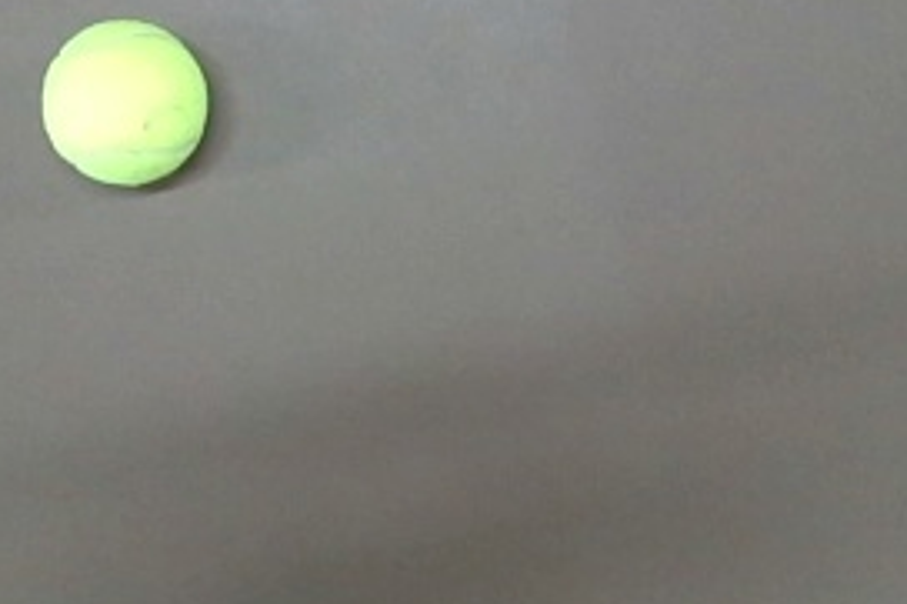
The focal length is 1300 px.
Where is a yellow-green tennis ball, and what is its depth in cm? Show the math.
Location: (128, 101)
Edge pixels: (126, 21), (126, 185)
Apparent span = 185 - 21 = 164 px
Real span: about 7.1 cm
Depth = focal length * real span / apparent span = 1300 * 7.1 / 164 = 56.3 cm
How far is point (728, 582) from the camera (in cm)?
58.8
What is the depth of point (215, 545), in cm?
59.4
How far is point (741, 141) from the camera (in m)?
0.579
